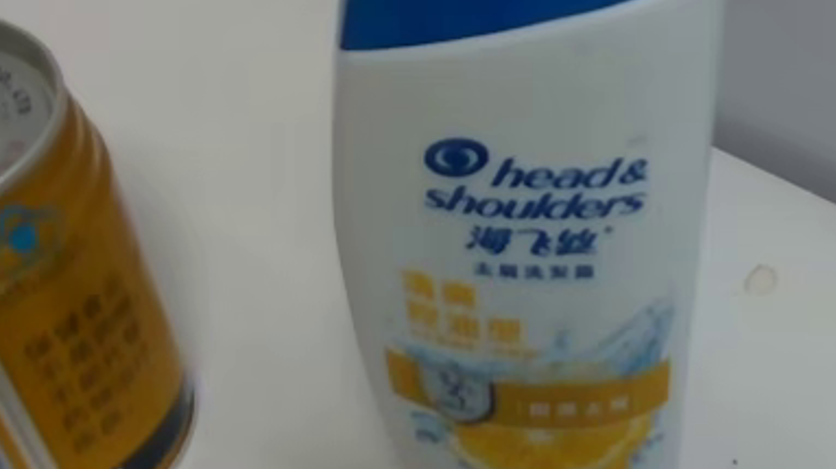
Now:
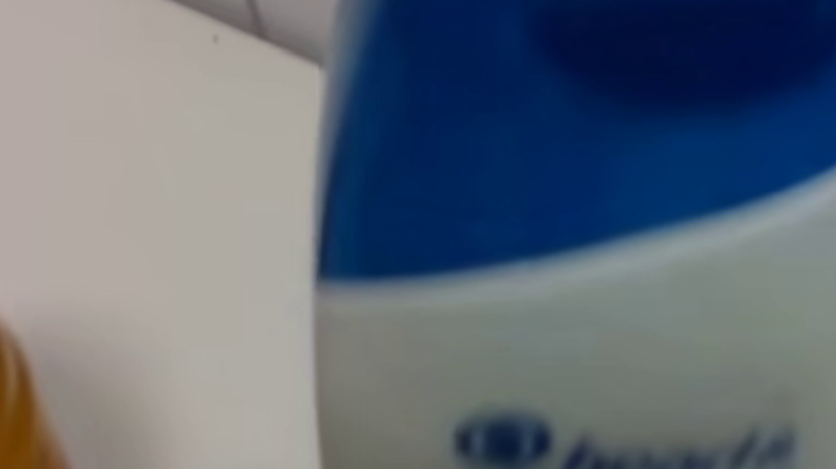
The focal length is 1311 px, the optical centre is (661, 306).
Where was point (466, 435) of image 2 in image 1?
[432, 153]
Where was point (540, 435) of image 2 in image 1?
[479, 155]
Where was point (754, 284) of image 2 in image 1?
[612, 52]
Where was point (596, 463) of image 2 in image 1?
[516, 177]
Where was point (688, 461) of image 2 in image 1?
[576, 178]
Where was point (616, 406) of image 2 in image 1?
[528, 133]
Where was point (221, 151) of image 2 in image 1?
[221, 19]
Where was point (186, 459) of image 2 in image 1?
[200, 259]
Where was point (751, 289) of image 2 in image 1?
[610, 54]
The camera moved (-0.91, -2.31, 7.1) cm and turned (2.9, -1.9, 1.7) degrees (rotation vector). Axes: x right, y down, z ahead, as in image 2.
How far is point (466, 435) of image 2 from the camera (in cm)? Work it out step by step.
Same point in image 1: (432, 153)
Lens distortion: small
Corrected for the turn = (432, 153) rotated by (-2.9, 1.9, -1.7) degrees = (474, 227)
Disparity in y = 227 − 435 = -208 px
Pixels from centre = 227 − 306 = -79 px
Depth = (focal length × move down − pixels from centre × move ahead) / disparity = (1311 × (-2.31) − (-79) × 7.1) / (-208) = (-3028.41 − (-560.9)) / (-208) = -2467.51 / (-208) = 11.9 cm
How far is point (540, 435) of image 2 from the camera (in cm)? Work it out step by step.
Same point in image 1: (479, 155)
Lens distortion: small
Corrected for the turn = (479, 155) rotated by (-2.9, 1.9, -1.7) degrees = (520, 227)
Disparity in y = 227 − 435 = -208 px
Pixels from centre = 227 − 306 = -79 px
Depth = (focal length × move down − pixels from centre × move ahead) / disparity = (1311 × (-2.31) − (-79) × 7.1) / (-208) = (-3028.41 − (-560.9)) / (-208) = -2467.51 / (-208) = 11.9 cm
